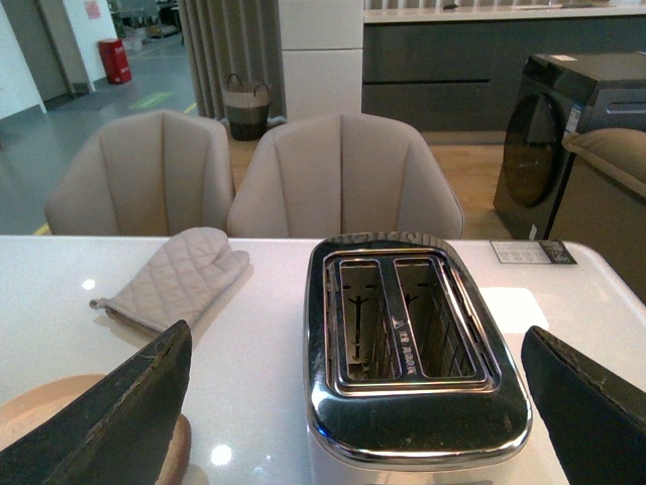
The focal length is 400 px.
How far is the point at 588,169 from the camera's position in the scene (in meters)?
1.471

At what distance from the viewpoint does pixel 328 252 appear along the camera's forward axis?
405 mm

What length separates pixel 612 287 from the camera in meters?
0.650

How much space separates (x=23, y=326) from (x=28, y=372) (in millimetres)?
101

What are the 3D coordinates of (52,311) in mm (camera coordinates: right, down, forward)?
(-417, 100, 614)

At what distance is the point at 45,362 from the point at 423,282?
50.3 cm

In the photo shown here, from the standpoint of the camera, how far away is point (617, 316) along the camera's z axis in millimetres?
594

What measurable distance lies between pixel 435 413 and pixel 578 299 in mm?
498

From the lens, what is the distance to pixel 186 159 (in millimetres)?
938

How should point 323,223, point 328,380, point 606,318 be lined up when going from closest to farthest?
point 328,380 → point 606,318 → point 323,223

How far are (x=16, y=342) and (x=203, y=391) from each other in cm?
29.7

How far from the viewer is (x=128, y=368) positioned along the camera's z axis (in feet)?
0.260

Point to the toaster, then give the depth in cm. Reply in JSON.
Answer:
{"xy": [414, 405], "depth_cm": 25.8}

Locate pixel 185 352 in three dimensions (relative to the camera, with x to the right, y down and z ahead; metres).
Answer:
(-0.033, 0.025, 0.096)

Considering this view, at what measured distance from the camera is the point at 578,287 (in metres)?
0.650

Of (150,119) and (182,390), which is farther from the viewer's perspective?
(150,119)

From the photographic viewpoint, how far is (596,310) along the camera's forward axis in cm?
60.4

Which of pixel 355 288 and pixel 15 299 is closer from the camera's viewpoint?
pixel 355 288
